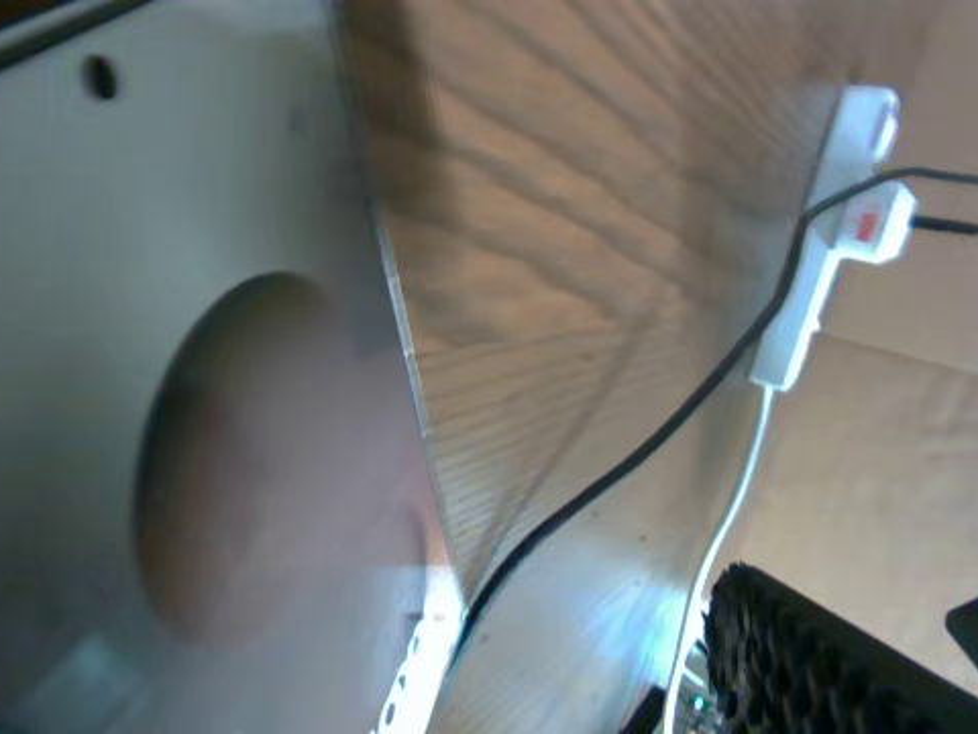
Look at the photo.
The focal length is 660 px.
Question: Robot, how far are your fingertips from the white adapter?
Answer: 43.4 cm

